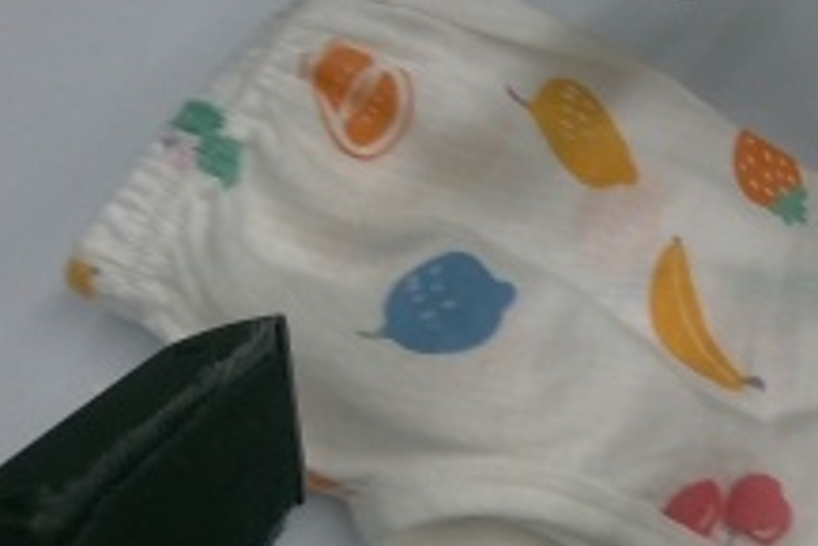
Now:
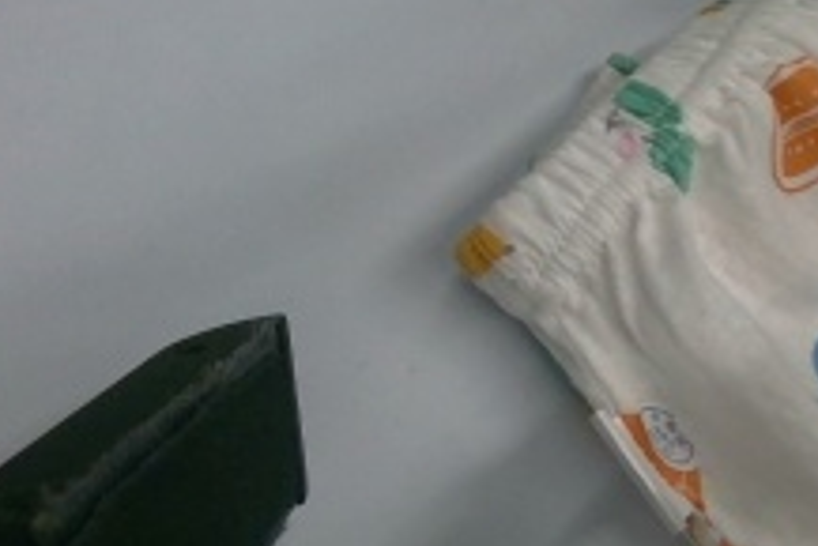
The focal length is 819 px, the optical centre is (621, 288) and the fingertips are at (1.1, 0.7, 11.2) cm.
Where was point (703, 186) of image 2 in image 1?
[254, 176]
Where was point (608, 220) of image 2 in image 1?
[168, 226]
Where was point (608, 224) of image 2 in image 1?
[169, 229]
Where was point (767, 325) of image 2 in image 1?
[340, 280]
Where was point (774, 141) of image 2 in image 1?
[327, 119]
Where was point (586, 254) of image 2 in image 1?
[158, 259]
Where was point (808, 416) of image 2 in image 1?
[338, 349]
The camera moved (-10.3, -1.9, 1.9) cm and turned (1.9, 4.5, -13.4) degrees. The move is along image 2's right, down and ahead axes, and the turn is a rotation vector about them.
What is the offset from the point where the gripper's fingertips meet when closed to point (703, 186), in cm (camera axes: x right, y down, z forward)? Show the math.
In image 1: (254, 176)
Lens distortion: small
Without the rotation = (254, 176) rotated by (-1.9, -4.5, 13.4) degrees = (211, 107)
Shift in x = 211 - 703 = -492 px
Pixels from centre = 211 - 621 = -410 px
Depth = (focal length * move right - pixels from centre * move ahead) / shift = (819 * (-10.3) - (-410) * 1.9) / (-492) = (-8435.7 - (-779)) / (-492) = -7656.7 / (-492) = 15.6 cm
Right of the camera = (x - centre x) * depth / focal length = (703 - 621) * 15.6 / 819 = 1.6 cm
Down from the camera = (y - centre y) * depth / focal length = (186 - 288) * 15.6 / 819 = -1.9 cm
Offset = (right, down, depth) - fingertips = (1.6, -1.9, 15.6) - (1.1, 0.7, 11.2) = (0.5, -2.6, 4.4) cm
If I closed now, would that point be between the fingertips? no
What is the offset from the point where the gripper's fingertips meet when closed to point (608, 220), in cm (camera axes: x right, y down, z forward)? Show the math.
In image 1: (168, 226)
Lens distortion: small
Without the rotation = (168, 226) rotated by (-1.9, -4.5, 13.4) degrees = (108, 135)
Shift in x = 108 - 608 = -500 px
Pixels from centre = 108 - 621 = -513 px
Depth = (focal length * move right - pixels from centre * move ahead) / shift = (819 * (-10.3) - (-513) * 1.9) / (-500) = (-8435.7 - (-974.7)) / (-500) = -7461 / (-500) = 14.9 cm
Right of the camera = (x - centre x) * depth / focal length = (608 - 621) * 14.9 / 819 = -0.2 cm
Down from the camera = (y - centre y) * depth / focal length = (220 - 288) * 14.9 / 819 = -1.2 cm
Offset = (right, down, depth) - fingertips = (-0.2, -1.2, 14.9) - (1.1, 0.7, 11.2) = (-1.3, -1.9, 3.7) cm
If I closed now, would that point be between the fingertips? no
